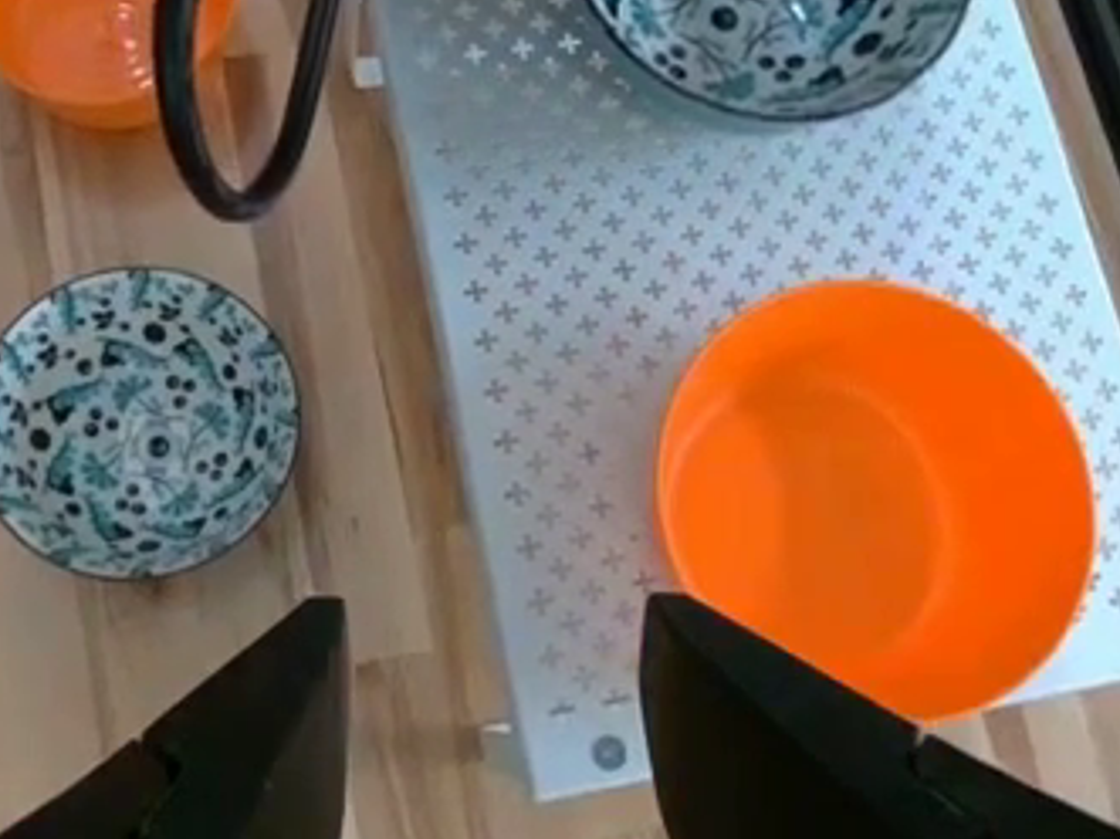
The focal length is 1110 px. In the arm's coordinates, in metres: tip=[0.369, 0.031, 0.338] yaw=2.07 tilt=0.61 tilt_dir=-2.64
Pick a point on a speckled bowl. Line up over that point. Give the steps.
Speckled bowl: pixel (783, 8)
Where the gripper would land: (428, 710)
Gap right in the picture ~ 0.112 m
Gap up in the picture ~ 0.222 m
Picture right, in the arm's axes = (cos(yaw), sin(yaw)) = (cos(2.07), sin(2.07)) = (-0.479, 0.878)
Picture up, in the arm's axes = (-sin(yaw), cos(yaw)) = (-0.878, -0.479)
Move = gap right * picture right + gap up * picture up = 0.112 * (-0.479, 0.878) + 0.222 * (-0.878, -0.479) = (-0.249, -0.008) m
New position = tip + move = (0.369, 0.031) + (-0.249, -0.008) = (0.120, 0.023) m
Length of the move = sqrt((-0.249)**2 + (-0.008)**2) = 0.249 m
Lined up before the move (within 0.02 m)? 0.249 >= 0.02, so no
